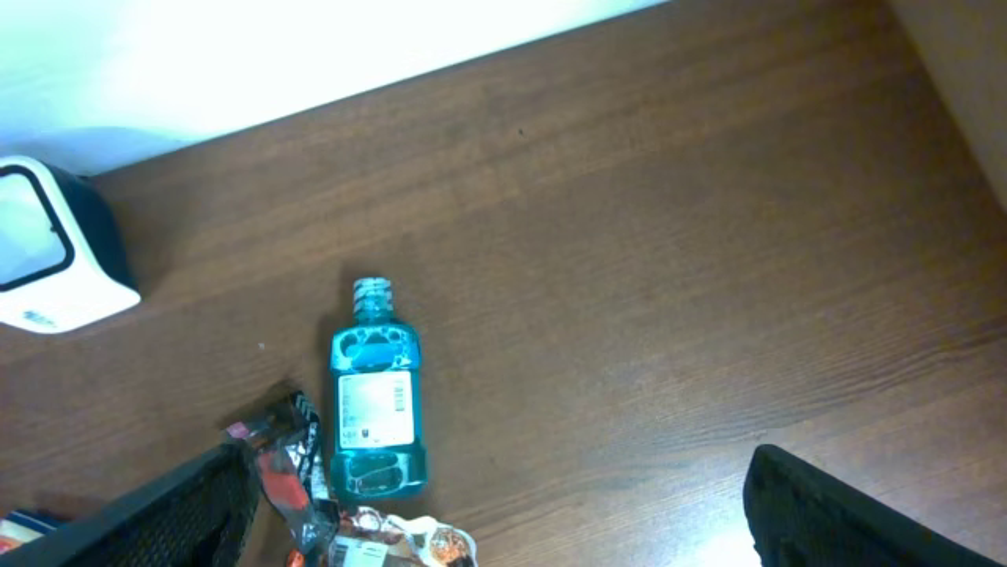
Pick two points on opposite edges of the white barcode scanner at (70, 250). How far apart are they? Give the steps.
True span ≈ 13.3 cm
Endpoints: (70, 175), (70, 329)
Apparent span = 329 - 175 = 154 px
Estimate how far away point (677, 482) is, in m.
0.43
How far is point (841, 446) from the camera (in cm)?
43.6
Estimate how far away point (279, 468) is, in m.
0.40
